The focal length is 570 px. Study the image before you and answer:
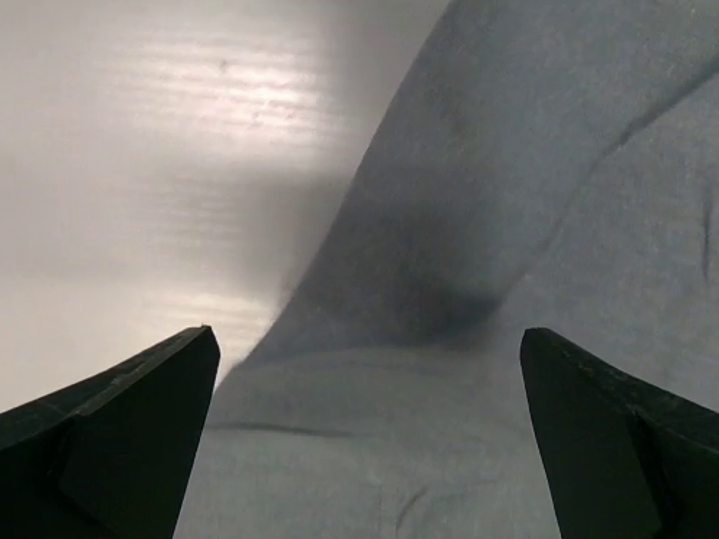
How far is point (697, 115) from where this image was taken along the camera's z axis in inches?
6.82

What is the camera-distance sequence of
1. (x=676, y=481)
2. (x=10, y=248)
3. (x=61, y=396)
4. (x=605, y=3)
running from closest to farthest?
(x=676, y=481)
(x=61, y=396)
(x=605, y=3)
(x=10, y=248)

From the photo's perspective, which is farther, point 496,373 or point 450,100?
point 496,373

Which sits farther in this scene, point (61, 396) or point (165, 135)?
point (165, 135)

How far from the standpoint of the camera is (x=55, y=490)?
83mm

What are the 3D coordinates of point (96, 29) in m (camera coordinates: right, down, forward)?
(-0.078, -0.071, 0.171)

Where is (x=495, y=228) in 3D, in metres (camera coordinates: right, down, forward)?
(0.045, -0.014, 0.185)

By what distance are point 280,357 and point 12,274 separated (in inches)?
3.66

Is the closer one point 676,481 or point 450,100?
point 676,481

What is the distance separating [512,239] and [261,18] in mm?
104

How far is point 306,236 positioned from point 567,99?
93 mm

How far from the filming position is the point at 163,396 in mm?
120

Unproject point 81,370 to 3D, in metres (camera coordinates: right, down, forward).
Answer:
(-0.098, 0.036, 0.204)

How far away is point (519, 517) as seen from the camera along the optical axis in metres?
0.21

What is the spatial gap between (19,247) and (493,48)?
164mm

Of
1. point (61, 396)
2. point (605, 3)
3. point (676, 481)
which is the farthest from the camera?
point (605, 3)

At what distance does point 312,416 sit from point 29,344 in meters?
0.10

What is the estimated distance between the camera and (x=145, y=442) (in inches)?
4.38

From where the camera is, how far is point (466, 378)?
0.20 m

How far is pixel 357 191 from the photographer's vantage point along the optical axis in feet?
0.60

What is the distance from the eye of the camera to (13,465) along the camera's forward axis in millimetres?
74

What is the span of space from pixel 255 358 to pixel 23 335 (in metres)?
0.08

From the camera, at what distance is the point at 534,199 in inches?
7.18
